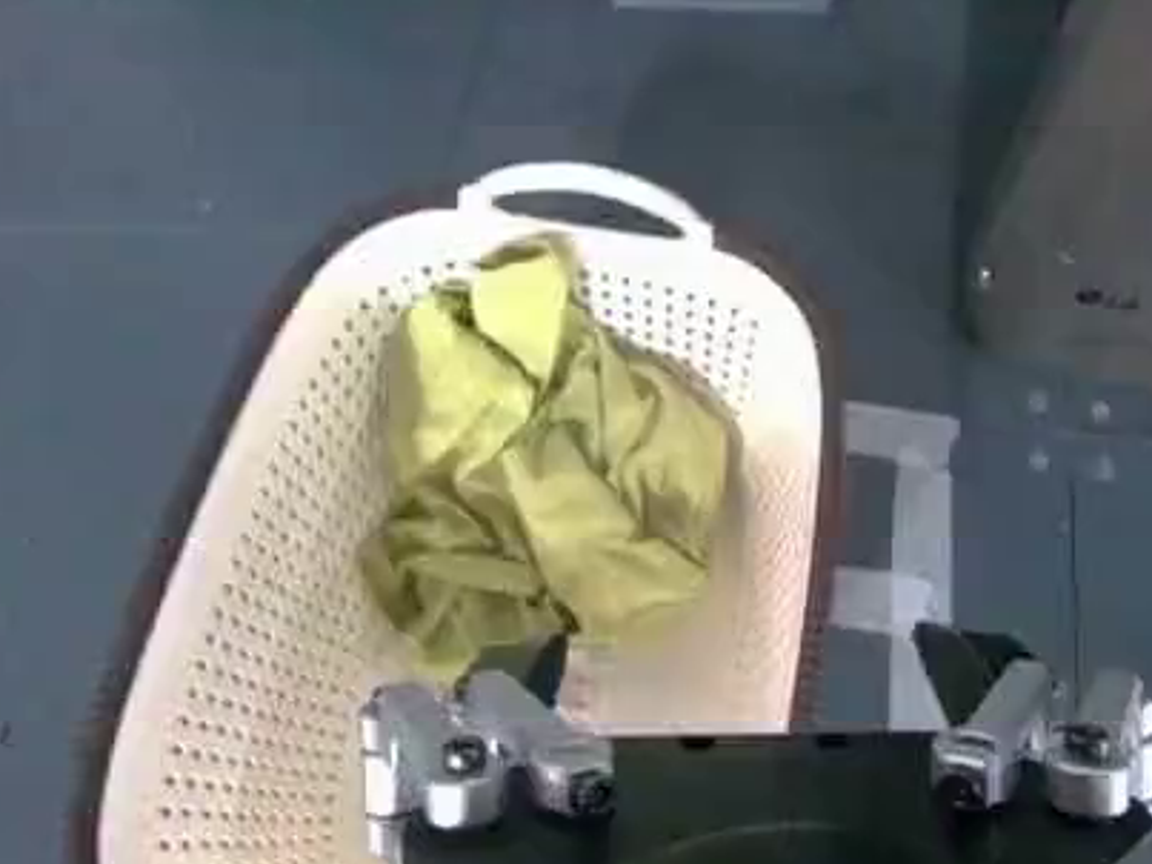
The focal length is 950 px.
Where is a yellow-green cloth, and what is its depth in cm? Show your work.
Position in the image: (558, 444)
Edges: (420, 299), (628, 631)
Apparent size = √((628 − 420)² + (631 − 299)²) = 392 px
Real size ≈ 21.7 cm
Depth = focal length × real size ÷ apparent size = 950 × 21.7 ÷ 392 = 52.6 cm
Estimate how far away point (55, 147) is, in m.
0.769
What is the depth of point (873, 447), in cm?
66.2
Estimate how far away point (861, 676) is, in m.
0.600
